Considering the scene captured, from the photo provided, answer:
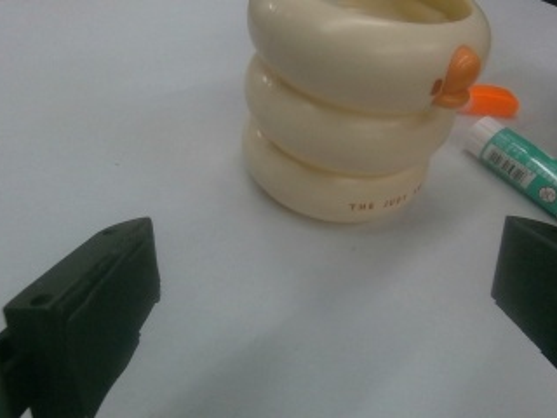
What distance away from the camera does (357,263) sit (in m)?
0.180

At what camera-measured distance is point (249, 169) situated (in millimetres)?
197

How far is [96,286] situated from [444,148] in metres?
0.241

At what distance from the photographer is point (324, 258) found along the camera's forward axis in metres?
0.180

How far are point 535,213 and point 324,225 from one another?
131 millimetres

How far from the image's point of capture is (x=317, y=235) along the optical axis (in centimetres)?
19.0

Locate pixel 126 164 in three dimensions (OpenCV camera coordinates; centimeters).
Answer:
(-8.3, -2.4, 20.8)

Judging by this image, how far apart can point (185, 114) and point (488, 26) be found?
17.4cm

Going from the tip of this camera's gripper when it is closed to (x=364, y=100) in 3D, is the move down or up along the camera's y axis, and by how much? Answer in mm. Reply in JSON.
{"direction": "up", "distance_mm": 47}

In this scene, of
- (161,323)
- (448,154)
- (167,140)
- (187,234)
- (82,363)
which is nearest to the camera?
(82,363)

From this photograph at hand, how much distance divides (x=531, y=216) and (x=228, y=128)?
190 mm

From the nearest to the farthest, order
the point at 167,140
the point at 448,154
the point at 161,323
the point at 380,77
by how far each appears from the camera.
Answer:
1. the point at 380,77
2. the point at 161,323
3. the point at 167,140
4. the point at 448,154

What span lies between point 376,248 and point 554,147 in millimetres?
185

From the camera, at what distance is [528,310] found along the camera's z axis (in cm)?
8.0

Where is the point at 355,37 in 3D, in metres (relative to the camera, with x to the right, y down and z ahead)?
(0.026, -0.058, 0.127)

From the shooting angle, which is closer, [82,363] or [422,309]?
[82,363]

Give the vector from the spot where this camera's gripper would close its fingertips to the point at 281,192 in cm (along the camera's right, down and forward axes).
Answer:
(-1.2, -1.6, 7.0)

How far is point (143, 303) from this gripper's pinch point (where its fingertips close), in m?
0.054

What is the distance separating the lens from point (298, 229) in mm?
191

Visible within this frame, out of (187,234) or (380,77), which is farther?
(187,234)

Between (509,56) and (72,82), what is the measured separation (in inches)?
15.48

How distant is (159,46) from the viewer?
0.985 ft

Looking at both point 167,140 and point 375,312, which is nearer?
point 375,312

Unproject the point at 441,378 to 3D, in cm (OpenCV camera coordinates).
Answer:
(6.5, 6.8, 14.8)

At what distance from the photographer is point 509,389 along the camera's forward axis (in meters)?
0.148

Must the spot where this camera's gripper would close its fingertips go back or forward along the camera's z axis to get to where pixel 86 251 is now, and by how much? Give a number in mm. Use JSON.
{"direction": "back", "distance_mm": 39}

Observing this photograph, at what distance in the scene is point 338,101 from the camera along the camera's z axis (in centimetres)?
14.0
